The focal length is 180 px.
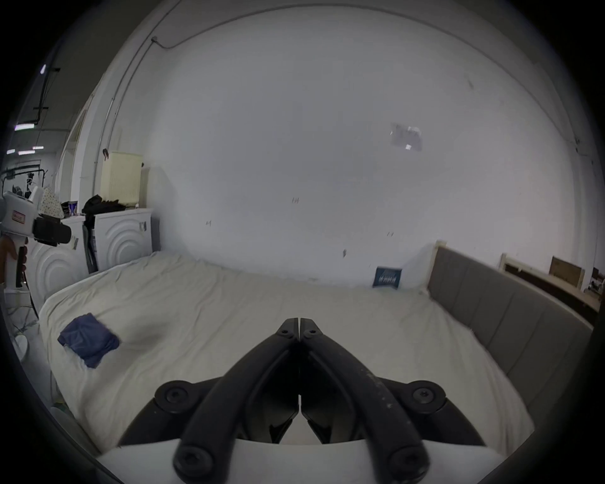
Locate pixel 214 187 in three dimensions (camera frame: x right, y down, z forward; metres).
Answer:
(-0.635, -0.398, 1.145)

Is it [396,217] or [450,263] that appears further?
[396,217]

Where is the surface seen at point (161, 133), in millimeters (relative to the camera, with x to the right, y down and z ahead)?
(-1349, -1045, 1145)

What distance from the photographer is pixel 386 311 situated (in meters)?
0.736

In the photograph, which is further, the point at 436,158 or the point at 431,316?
the point at 436,158

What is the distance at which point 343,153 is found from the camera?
3.213ft

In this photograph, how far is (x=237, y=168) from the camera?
1094mm

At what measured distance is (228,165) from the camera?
3.605 ft

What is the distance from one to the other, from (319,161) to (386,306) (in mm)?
894

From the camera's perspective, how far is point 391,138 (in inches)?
35.74

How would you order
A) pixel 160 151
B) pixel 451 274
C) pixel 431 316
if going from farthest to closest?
pixel 160 151
pixel 451 274
pixel 431 316

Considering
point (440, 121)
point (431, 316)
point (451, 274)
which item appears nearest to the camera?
point (431, 316)

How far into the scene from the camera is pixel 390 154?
3.061 feet

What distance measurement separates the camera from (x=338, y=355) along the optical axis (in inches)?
2.65

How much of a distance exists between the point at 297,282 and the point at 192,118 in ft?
5.072

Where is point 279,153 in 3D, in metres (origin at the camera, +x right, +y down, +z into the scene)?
(-0.145, -0.561, 1.035)

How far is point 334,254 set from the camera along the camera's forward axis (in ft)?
3.597

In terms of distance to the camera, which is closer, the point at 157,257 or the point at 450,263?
the point at 450,263

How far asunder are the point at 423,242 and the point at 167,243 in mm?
2023

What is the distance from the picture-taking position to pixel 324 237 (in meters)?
1.087

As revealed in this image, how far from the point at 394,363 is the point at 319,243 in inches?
31.12

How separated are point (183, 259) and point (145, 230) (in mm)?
516

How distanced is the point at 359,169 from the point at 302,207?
0.421 meters
